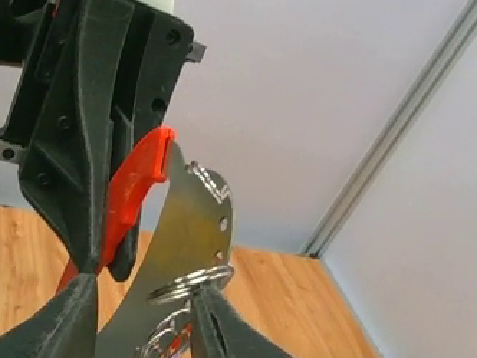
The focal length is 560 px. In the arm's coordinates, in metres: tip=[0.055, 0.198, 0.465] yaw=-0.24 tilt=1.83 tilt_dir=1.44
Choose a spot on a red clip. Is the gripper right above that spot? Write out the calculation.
Red clip: pixel (140, 170)
Spot straight below the gripper: below the image
Gap right in the image: about -0.003 m
Gap up in the image: about 0.069 m
Image right, in the arm's axes = (cos(yaw), sin(yaw)) = (cos(-0.24), sin(-0.24)) = (0.971, -0.238)
Image up, in the arm's axes = (-sin(yaw), cos(yaw)) = (0.238, 0.971)
Move = gap right * image right + gap up * image up = -0.003 * (0.971, -0.238) + 0.069 * (0.238, 0.971) = (0.014, 0.068) m
Target = tip + move = (0.055, 0.198) + (0.014, 0.068) = (0.069, 0.266) m
Distance to move = sqrt(0.014^2 + 0.068^2) = 0.069 m
Lined up (within 0.02 m)? 0.069 >= 0.02, so no
